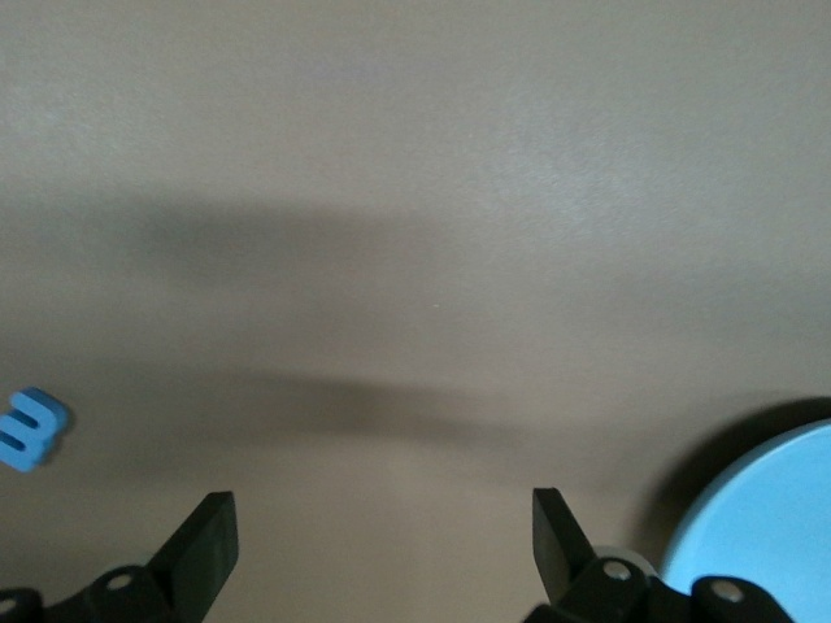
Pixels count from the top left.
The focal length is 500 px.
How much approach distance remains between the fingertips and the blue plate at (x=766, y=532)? 82 millimeters
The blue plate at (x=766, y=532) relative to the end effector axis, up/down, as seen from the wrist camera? down: 63 millimeters
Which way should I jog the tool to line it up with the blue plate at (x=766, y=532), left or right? right
